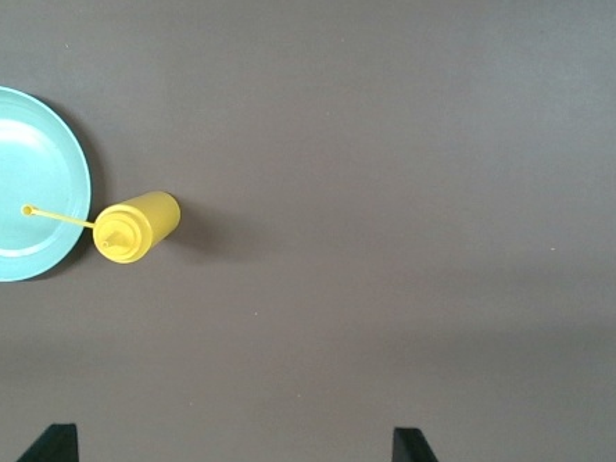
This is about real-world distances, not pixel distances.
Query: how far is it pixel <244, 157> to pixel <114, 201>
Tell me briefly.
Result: approx 5.7 inches
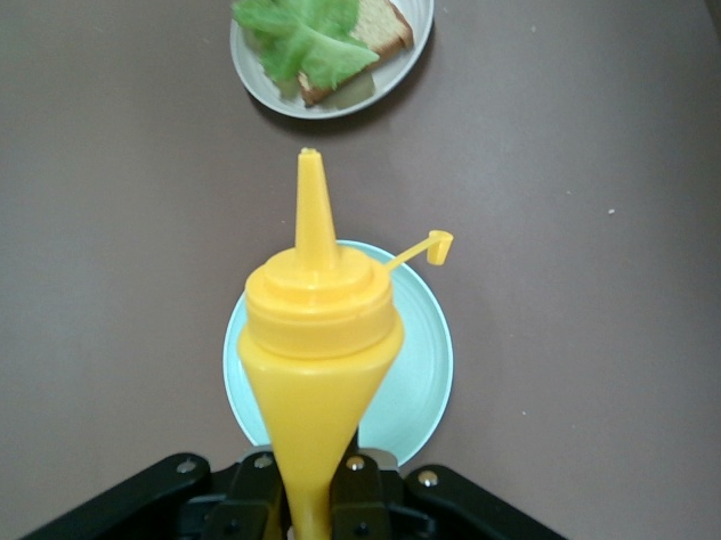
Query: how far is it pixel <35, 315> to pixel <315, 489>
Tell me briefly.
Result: approx 20.1 inches
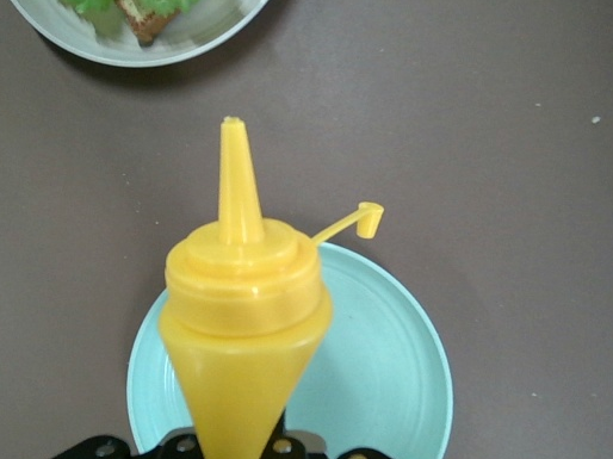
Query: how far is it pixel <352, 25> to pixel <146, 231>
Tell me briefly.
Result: approx 7.4 inches
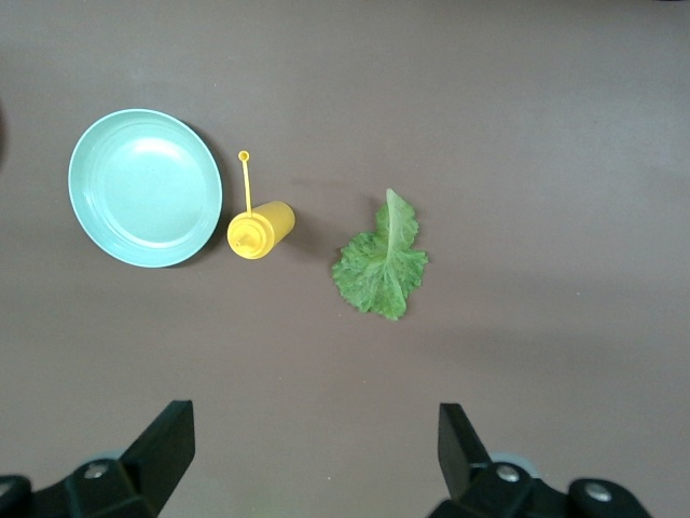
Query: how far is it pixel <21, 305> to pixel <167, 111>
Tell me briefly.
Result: approx 14.1 inches
